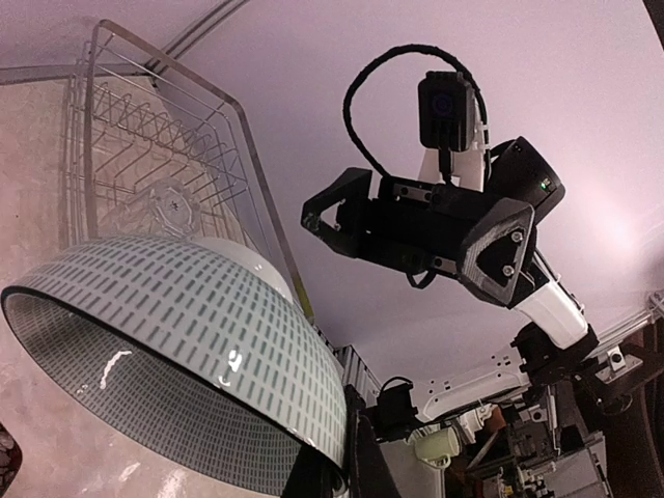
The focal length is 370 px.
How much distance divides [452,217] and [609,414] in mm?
682

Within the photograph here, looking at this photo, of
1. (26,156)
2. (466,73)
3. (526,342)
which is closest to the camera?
(466,73)

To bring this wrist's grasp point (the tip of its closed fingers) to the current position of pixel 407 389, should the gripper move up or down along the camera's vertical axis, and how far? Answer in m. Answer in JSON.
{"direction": "down", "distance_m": 0.184}

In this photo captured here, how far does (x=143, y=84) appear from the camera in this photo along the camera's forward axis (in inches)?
21.28

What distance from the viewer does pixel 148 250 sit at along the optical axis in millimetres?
65

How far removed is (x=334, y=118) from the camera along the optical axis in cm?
62.4

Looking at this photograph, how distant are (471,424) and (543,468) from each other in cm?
219.8

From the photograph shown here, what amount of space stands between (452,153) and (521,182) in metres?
0.084

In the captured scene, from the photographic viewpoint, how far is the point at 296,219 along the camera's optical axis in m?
0.711

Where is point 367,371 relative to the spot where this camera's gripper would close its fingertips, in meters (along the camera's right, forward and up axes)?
(0.080, 0.735, -0.236)

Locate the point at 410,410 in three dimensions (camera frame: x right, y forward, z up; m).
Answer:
(0.127, 0.557, -0.264)

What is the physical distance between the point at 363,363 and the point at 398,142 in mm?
503

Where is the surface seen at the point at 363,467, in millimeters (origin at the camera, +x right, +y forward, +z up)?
(6, 68, -46)

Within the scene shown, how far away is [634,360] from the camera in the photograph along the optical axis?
651 millimetres

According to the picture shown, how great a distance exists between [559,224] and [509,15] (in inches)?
16.12

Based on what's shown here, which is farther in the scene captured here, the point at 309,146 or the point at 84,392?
the point at 309,146

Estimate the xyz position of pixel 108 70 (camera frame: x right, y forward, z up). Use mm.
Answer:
(-359, 461, 287)

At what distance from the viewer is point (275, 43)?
0.584 metres

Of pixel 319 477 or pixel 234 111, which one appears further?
pixel 234 111

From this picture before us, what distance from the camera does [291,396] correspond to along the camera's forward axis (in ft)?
0.191

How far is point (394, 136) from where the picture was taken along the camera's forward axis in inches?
24.23

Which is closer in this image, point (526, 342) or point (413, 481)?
point (526, 342)

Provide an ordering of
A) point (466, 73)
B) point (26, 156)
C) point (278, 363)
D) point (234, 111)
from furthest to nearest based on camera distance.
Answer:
point (234, 111), point (26, 156), point (466, 73), point (278, 363)

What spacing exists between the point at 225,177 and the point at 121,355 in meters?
0.593

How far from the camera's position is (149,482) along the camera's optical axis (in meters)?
0.272

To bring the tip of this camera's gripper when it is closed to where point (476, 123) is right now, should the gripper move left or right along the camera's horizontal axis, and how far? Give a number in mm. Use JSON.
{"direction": "right", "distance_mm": 97}

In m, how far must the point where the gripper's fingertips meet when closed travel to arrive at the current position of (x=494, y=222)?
0.142
